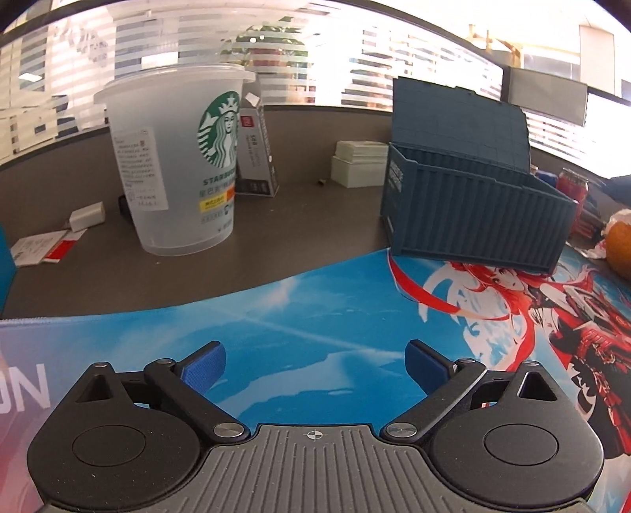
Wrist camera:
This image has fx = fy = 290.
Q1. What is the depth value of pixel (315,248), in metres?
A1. The camera sees pixel (315,248) at a depth of 0.293 metres.

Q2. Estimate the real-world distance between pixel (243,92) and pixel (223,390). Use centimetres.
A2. Pixel (223,390) lies at a distance from pixel (243,92) of about 29.8 centimetres.

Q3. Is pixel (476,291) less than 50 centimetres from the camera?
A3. Yep.

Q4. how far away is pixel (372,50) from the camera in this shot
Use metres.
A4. From the lens, pixel (372,50) is about 0.408 metres away.

